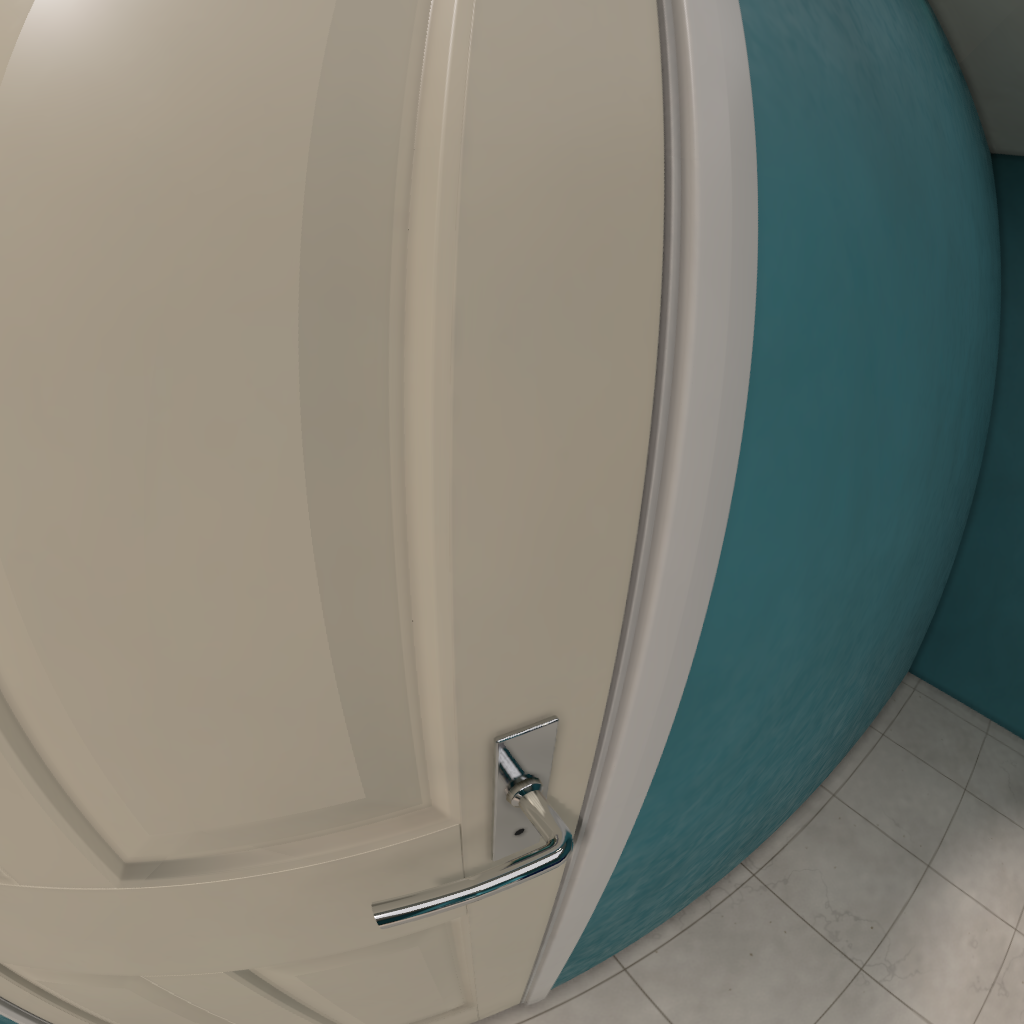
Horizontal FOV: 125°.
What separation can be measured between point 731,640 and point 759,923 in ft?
3.942

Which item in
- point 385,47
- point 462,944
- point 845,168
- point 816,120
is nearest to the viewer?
point 385,47

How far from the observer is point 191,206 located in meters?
0.103

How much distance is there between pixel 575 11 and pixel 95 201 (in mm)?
212

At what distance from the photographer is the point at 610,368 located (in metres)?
0.198

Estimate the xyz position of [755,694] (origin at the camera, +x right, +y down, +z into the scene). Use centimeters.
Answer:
(25.3, 19.0, 41.7)

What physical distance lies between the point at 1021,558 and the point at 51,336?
263.4 centimetres

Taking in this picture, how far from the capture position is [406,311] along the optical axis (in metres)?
0.159

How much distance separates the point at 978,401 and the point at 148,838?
6.099ft

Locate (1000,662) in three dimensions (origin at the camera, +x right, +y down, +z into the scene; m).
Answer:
(2.275, 0.701, 1.243)

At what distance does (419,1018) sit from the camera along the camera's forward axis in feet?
1.465

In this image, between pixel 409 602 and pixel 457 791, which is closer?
pixel 409 602

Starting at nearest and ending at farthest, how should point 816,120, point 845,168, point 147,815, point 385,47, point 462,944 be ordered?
point 385,47, point 147,815, point 816,120, point 845,168, point 462,944

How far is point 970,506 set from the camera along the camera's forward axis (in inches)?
54.69

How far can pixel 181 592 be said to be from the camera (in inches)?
5.60

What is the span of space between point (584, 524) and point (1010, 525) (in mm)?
2378

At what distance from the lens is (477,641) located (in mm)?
211

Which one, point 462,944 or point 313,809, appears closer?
point 313,809

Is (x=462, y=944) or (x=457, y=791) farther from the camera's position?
(x=462, y=944)

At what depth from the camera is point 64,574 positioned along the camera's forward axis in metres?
0.115

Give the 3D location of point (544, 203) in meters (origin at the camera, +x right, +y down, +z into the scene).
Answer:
(0.013, -0.122, 0.157)

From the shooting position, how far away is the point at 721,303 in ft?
0.652

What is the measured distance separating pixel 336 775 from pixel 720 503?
9.92 inches
